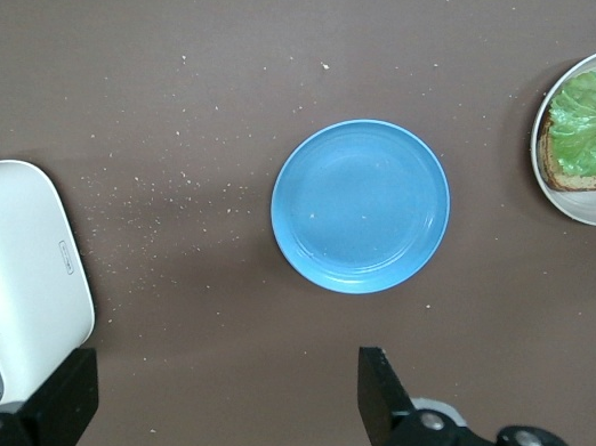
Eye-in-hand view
[request] Approaching the blue plate at (361, 199): gripper up or down in frame?
[reply] Up
[request] As pictured, are the gripper fingers to the left or the right of the blue plate at (361, 199)?
[reply] Left
